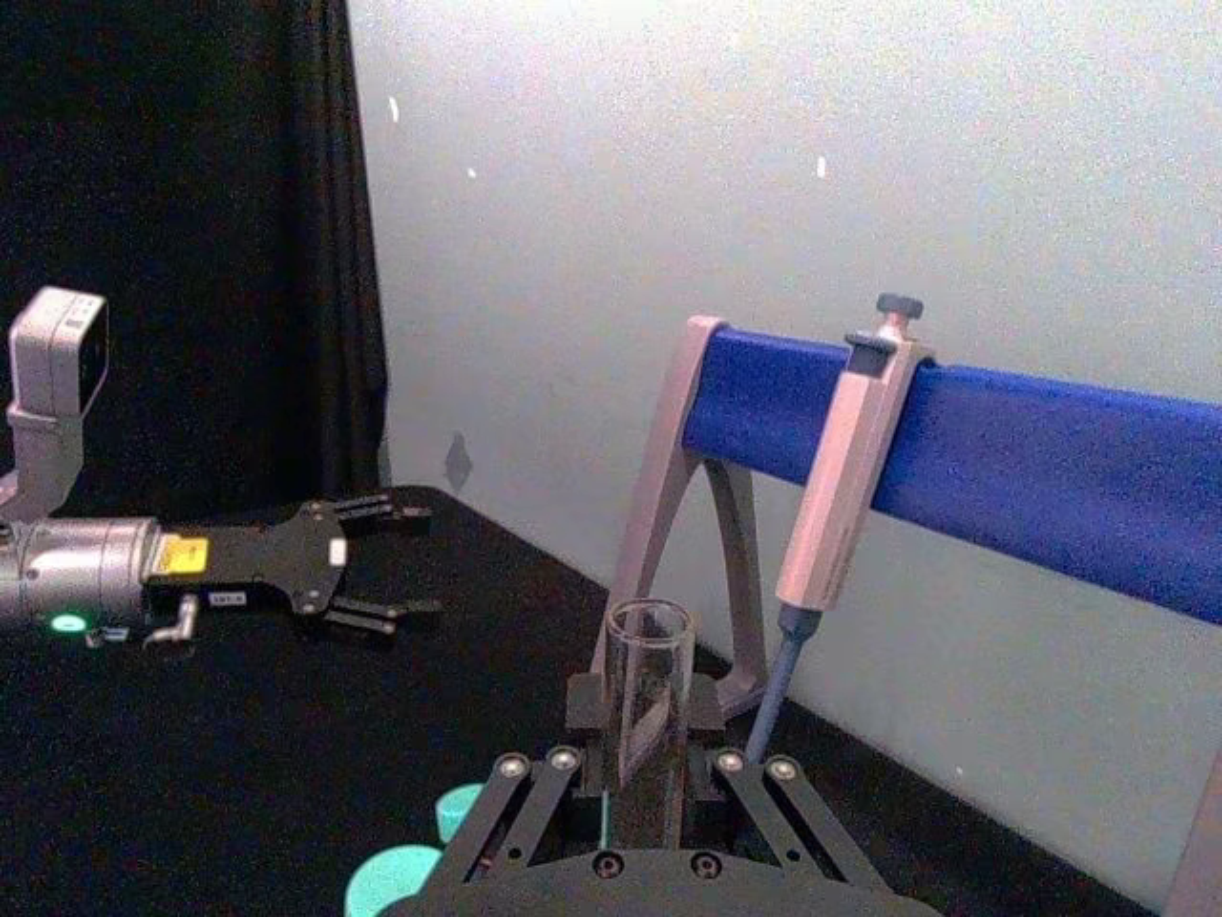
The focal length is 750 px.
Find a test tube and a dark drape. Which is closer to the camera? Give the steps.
Test tube: at (642, 660), depth ≈ 13.9 cm
Dark drape: at (184, 172), depth ≈ 89.3 cm
Compare the depths: 13.9 < 89.3
Closer to the camera: test tube
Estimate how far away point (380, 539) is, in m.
0.807
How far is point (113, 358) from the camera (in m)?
0.894
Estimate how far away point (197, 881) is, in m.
0.371
